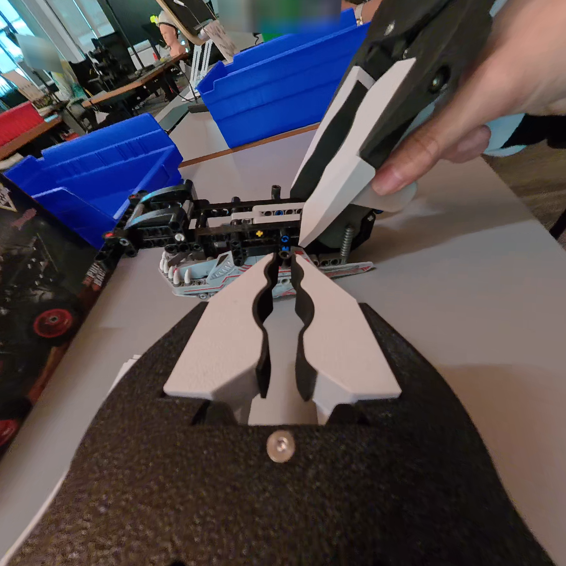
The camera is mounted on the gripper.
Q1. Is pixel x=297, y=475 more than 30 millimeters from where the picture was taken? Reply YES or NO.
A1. YES.

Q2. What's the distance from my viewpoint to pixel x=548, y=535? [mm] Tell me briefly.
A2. The image puts pixel x=548, y=535 at a depth of 98 millimeters.

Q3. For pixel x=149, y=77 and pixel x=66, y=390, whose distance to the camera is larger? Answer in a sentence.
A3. Between pixel x=149, y=77 and pixel x=66, y=390, the object deeper in the scene is pixel x=149, y=77.

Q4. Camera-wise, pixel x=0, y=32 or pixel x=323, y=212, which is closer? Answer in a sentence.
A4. Of pixel x=0, y=32 and pixel x=323, y=212, the shallower in depth is pixel x=323, y=212.

